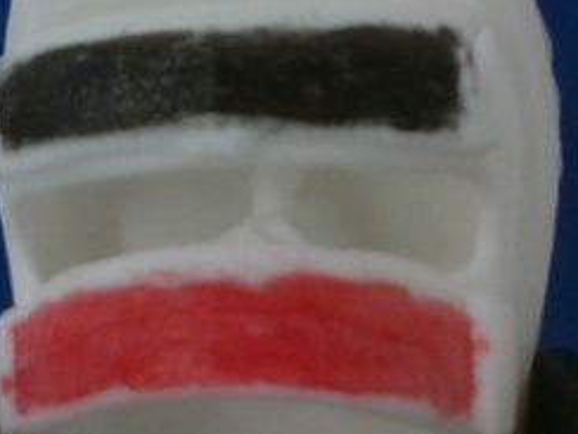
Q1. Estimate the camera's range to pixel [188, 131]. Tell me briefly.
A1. I'd say 96 mm.

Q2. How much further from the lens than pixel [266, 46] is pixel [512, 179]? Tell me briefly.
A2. That's about 30 mm.

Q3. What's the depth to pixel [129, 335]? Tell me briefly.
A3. Its depth is about 96 mm.

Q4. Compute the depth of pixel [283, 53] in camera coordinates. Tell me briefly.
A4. Pixel [283, 53] sits about 95 mm away.

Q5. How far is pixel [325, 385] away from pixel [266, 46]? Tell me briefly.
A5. 30 mm or so.

